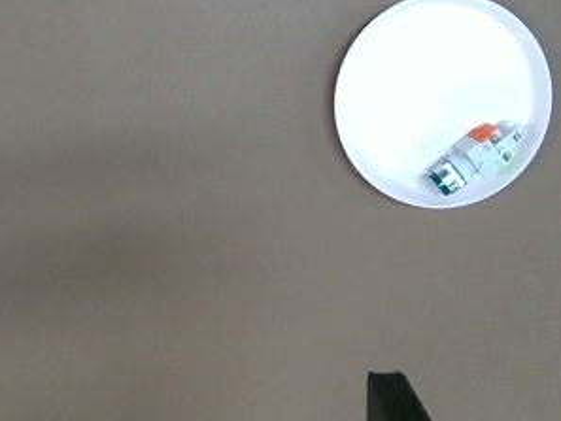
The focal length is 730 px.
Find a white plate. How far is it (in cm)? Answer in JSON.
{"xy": [446, 63], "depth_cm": 62.9}
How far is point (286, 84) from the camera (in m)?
0.64
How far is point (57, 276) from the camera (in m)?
0.66
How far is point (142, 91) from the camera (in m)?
0.64
